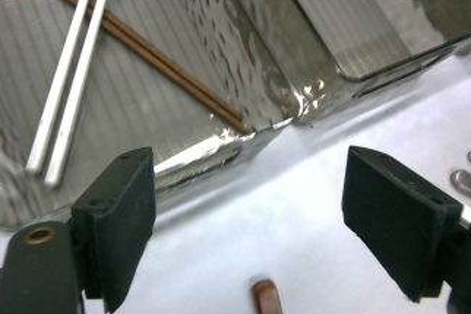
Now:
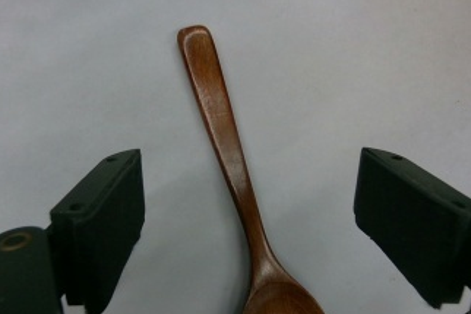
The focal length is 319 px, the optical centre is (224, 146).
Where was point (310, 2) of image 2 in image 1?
[339, 255]
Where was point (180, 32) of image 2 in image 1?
[254, 283]
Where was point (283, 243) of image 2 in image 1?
out of view
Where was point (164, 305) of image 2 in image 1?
out of view
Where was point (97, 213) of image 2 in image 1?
on the gripper
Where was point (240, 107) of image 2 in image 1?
out of view
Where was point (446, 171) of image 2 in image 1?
out of view
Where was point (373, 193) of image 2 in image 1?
on the gripper
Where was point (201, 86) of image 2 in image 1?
out of view
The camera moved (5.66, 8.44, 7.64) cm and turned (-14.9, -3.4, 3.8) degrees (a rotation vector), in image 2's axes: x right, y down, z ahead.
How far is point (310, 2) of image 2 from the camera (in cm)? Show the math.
Match in image 1: (339, 255)
Lens distortion: small
Without the rotation = (339, 255) rotated by (14.9, 3.4, -3.8) degrees = (359, 161)
Parallax in y = 161 - 2 = 159 px
Pixels from centre = 161 - 146 = 15 px
Depth = (focal length * move down - pixels from centre * move ahead) / parallax = (319 * 8.44 - 15 * 7.64) / 159 = (2692.36 - 114.6) / 159 = 2577.76 / 159 = 16.2 cm
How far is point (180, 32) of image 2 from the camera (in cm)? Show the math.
Match in image 1: (254, 283)
Lens distortion: small
Without the rotation = (254, 283) rotated by (14.9, 3.4, -3.8) degrees = (276, 191)
Parallax in y = 191 - 32 = 159 px
Pixels from centre = 191 - 146 = 45 px
Depth = (focal length * move down - pixels from centre * move ahead) / parallax = (319 * 8.44 - 45 * 7.64) / 159 = (2692.36 - 343.8) / 159 = 2348.56 / 159 = 14.8 cm
